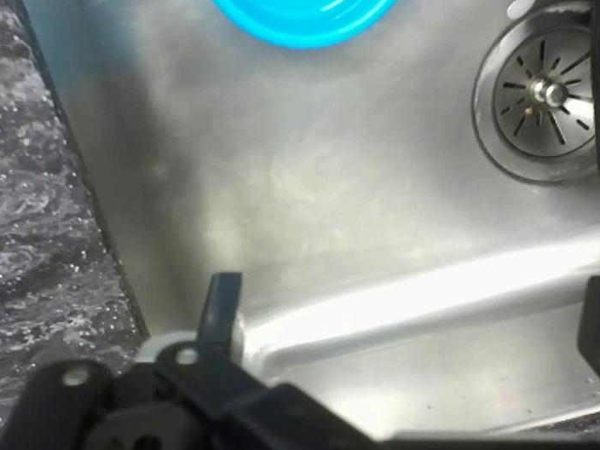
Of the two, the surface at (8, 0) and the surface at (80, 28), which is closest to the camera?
the surface at (8, 0)
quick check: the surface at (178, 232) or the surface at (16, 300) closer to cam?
the surface at (16, 300)
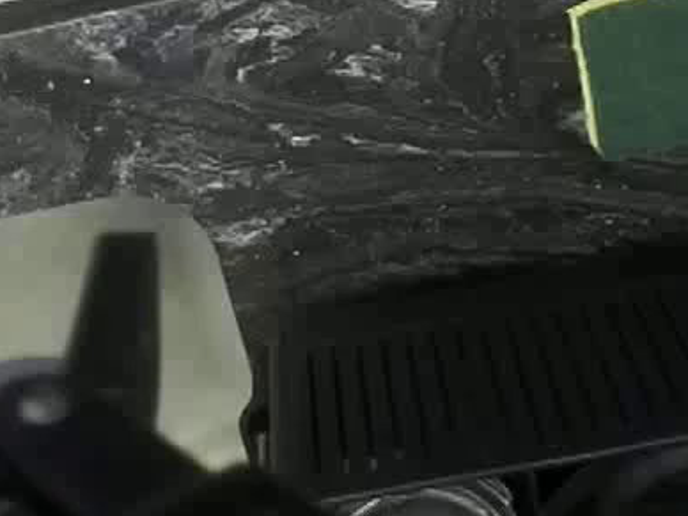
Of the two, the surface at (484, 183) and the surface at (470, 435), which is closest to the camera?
the surface at (470, 435)
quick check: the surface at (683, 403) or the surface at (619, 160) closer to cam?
the surface at (683, 403)
